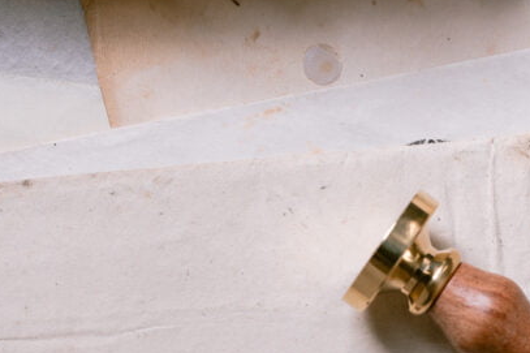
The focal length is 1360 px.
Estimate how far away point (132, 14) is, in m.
0.281
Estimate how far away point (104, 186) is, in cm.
26.8
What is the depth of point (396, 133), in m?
0.276
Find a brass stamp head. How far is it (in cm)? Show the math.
Pixel: (406, 262)
Edge pixels: (363, 309), (438, 202)
Size in the image = sqrt((438 - 363)**2 + (309 - 202)**2) = 131 px
Real size ~ 2.4 cm
Depth = focal length * real size / size in the image = 1360 * 2.4 / 131 = 24.9 cm
